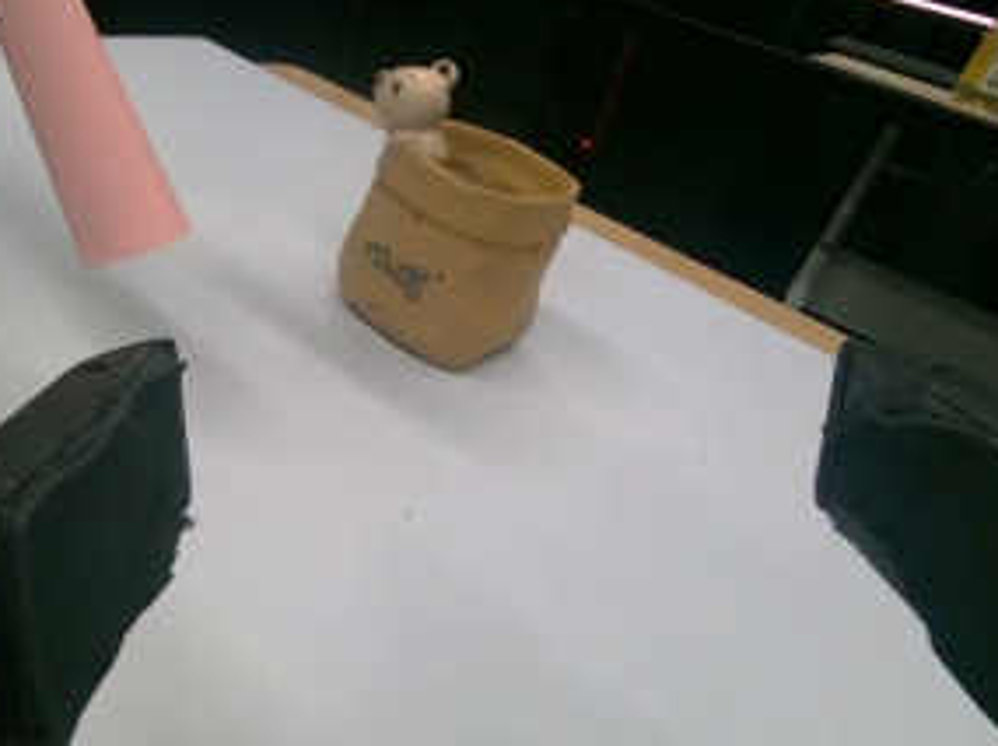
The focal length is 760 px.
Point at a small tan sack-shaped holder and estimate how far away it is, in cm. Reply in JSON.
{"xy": [460, 229], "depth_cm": 27.4}
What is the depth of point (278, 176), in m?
0.43
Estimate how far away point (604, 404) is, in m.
0.31
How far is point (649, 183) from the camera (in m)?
1.82
